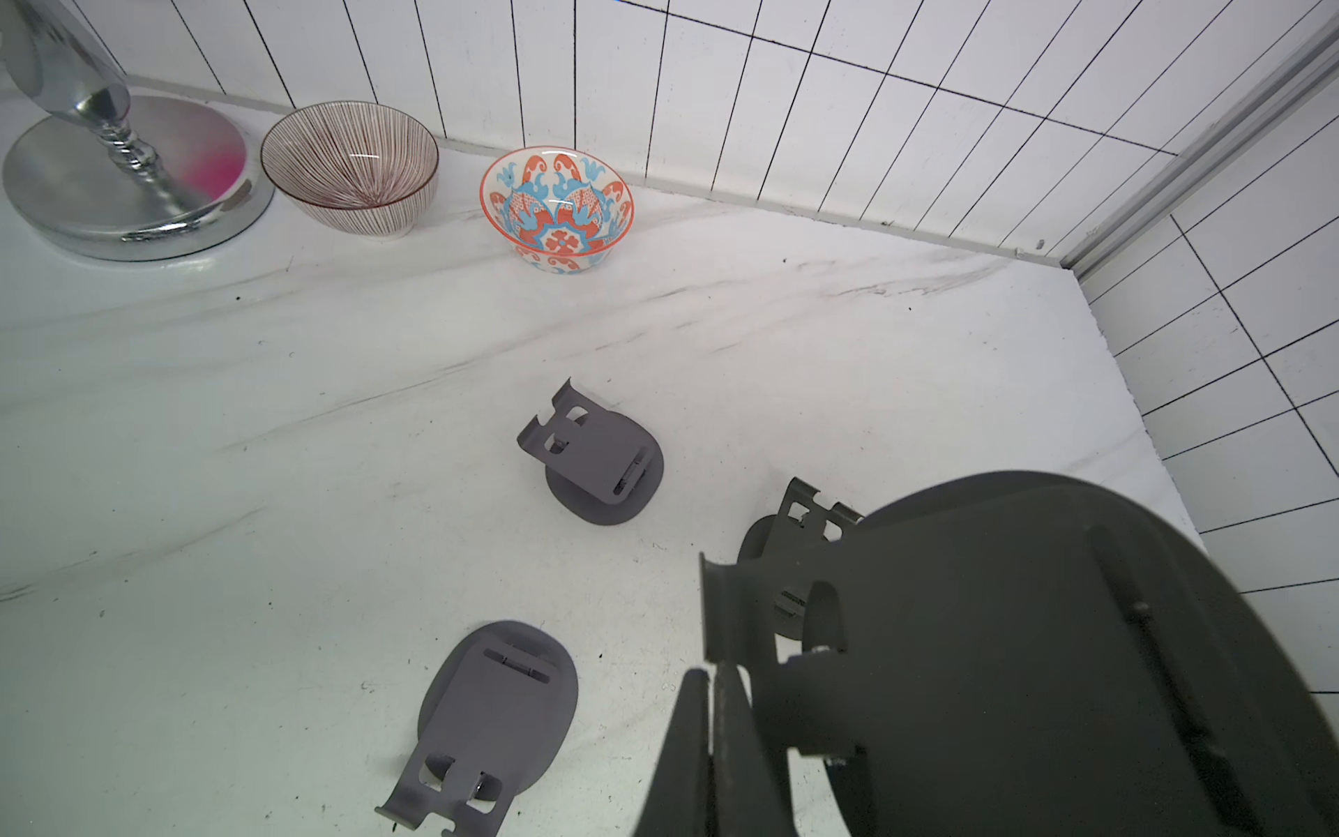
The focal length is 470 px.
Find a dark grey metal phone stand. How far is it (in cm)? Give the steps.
Location: (597, 451)
Endpoints: (546, 423), (648, 501)
Apparent size = sqrt((648 - 546)^2 + (501 - 423)^2) = 128 px
Real size ≈ 9.0 cm
Distance = focal length * real size / apparent size = 470 * 9.0 / 128 = 33.0 cm
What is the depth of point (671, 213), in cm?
48.1
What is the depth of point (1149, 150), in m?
0.50
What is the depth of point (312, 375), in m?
0.33
